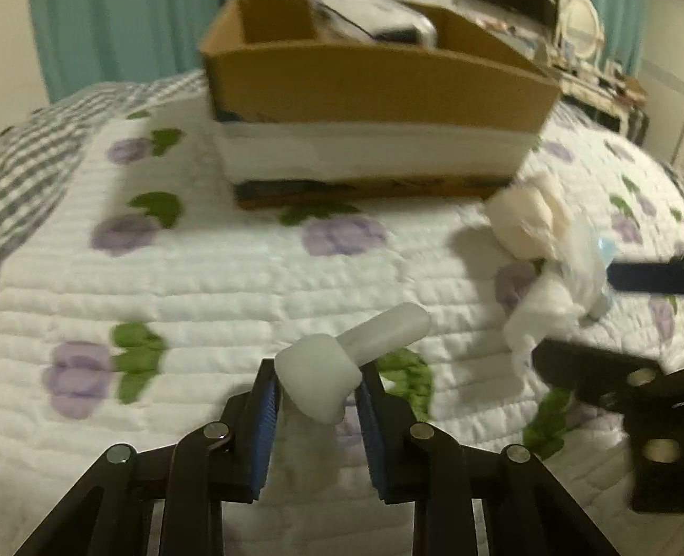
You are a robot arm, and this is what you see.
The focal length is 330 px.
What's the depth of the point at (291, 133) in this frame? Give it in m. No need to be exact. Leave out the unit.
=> 0.15
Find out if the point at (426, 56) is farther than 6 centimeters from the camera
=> Yep.
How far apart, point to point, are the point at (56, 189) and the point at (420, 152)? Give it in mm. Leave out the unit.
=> 282
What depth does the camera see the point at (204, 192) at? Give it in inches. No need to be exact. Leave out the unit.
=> 8
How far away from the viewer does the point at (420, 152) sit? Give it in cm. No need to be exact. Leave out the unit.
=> 18
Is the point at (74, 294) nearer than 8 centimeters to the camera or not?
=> Nope.
